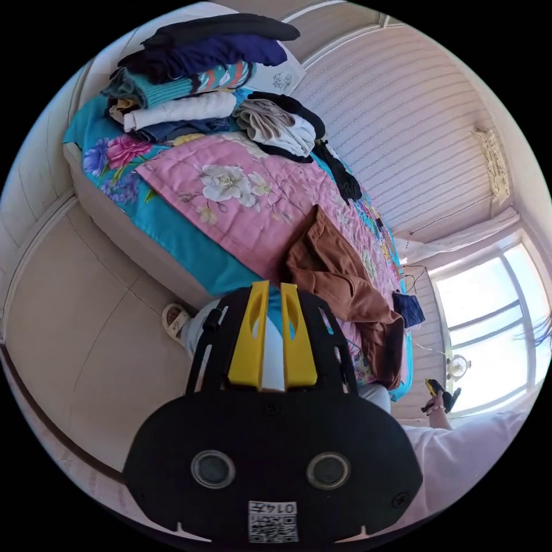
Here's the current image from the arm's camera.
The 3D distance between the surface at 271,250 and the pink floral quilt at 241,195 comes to 5.2 inches.
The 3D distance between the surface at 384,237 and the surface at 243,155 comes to 61.0 inches.
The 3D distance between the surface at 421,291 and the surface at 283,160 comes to 92.1 inches.
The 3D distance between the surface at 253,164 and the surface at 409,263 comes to 102.2 inches.
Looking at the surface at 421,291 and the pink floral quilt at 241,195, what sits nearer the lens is the pink floral quilt at 241,195.
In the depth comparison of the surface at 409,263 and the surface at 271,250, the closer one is the surface at 271,250.
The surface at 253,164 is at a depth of 14.1 inches.
